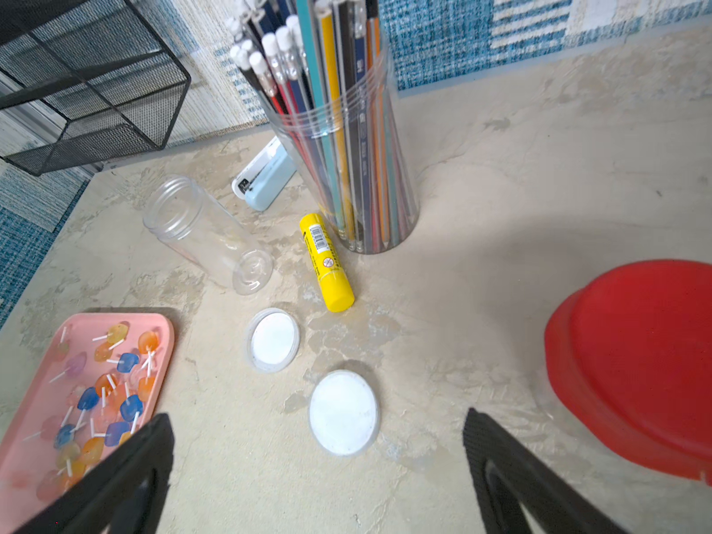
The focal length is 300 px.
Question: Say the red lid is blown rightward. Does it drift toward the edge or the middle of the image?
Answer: The edge.

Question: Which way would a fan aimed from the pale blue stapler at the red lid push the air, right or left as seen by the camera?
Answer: Right.

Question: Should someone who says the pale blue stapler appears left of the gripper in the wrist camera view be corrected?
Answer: No.

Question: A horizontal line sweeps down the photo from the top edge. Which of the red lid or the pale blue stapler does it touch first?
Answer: The pale blue stapler.

